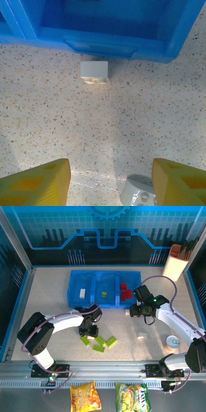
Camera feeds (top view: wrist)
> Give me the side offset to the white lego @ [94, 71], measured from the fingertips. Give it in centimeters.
left 1.8 cm
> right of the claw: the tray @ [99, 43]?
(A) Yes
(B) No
B
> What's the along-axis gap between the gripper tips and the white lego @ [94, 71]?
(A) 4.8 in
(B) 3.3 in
A
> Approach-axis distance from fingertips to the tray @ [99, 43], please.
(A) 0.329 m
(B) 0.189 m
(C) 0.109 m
C
